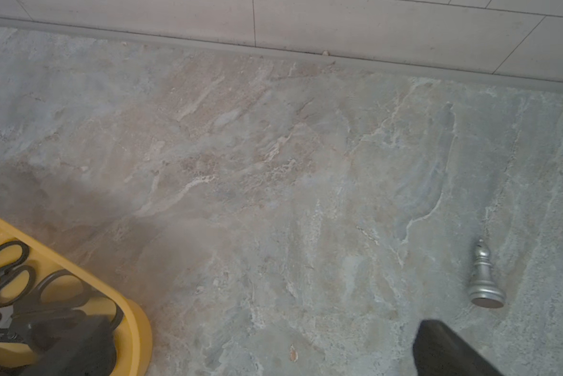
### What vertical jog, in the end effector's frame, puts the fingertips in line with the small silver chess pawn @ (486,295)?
down 144 mm

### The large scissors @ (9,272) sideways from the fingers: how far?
left 262 mm

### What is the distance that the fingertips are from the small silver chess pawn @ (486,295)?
roughly 279 mm

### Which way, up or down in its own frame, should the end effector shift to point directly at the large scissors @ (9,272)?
down

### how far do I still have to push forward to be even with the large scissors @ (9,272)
roughly 179 mm

